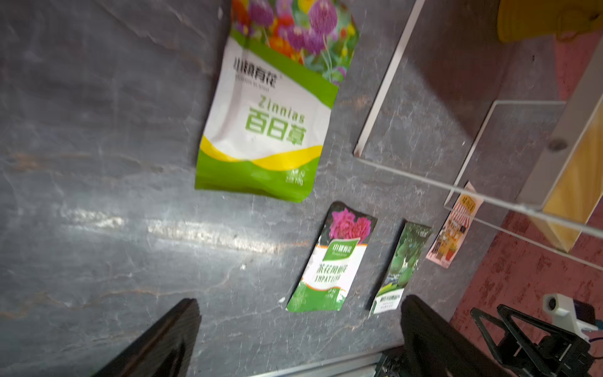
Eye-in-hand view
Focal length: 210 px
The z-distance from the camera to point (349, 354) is 41cm.
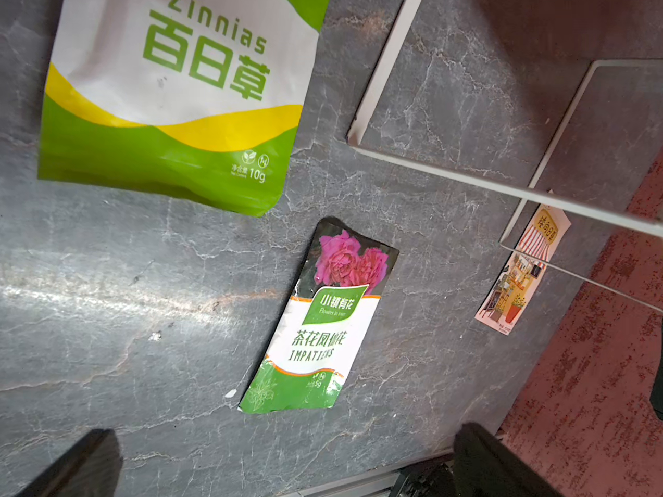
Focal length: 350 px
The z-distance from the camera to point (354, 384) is 35cm.
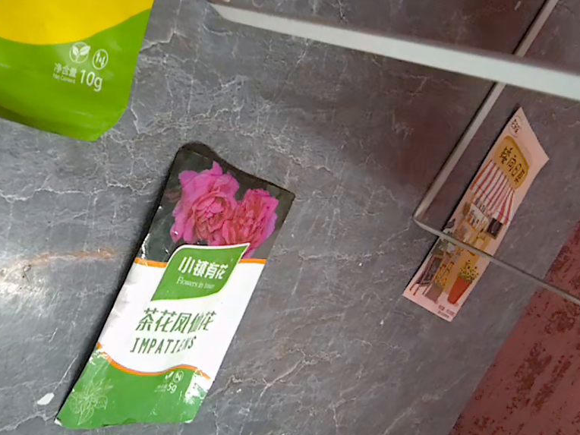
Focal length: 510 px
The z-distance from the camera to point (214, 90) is 24cm.
